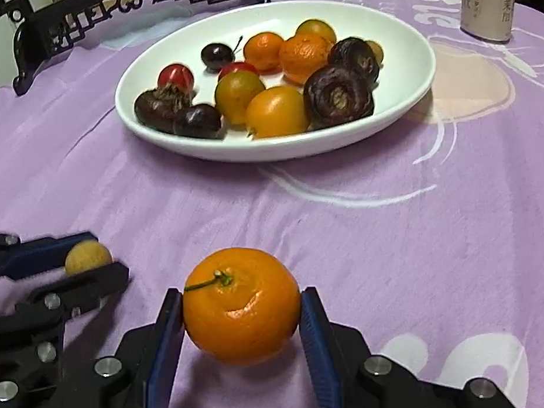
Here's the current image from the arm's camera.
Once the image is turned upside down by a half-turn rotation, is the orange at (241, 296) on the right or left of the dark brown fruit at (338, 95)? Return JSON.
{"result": "right"}

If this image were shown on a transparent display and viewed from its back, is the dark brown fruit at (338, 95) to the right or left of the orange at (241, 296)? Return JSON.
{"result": "left"}

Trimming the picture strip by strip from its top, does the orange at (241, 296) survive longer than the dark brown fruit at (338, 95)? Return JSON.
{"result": "yes"}

